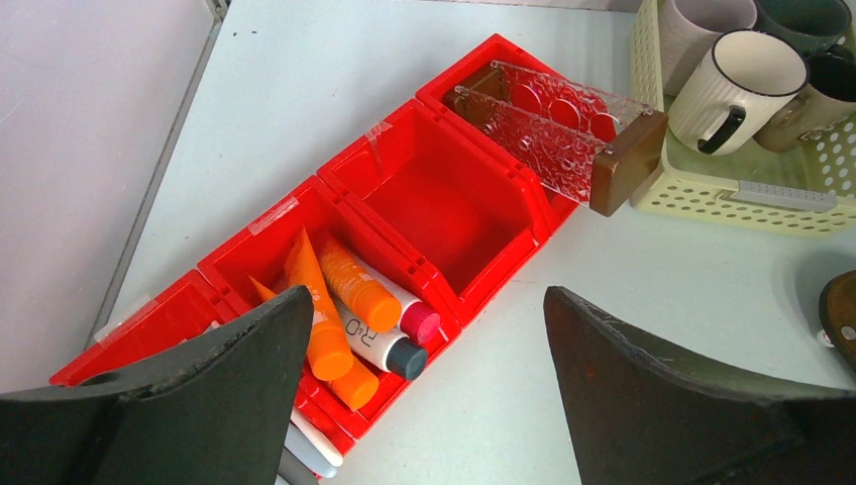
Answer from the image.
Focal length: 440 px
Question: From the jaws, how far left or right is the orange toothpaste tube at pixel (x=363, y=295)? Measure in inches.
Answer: 1.9 in left

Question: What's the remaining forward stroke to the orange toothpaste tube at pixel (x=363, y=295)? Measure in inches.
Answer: approximately 3.7 in

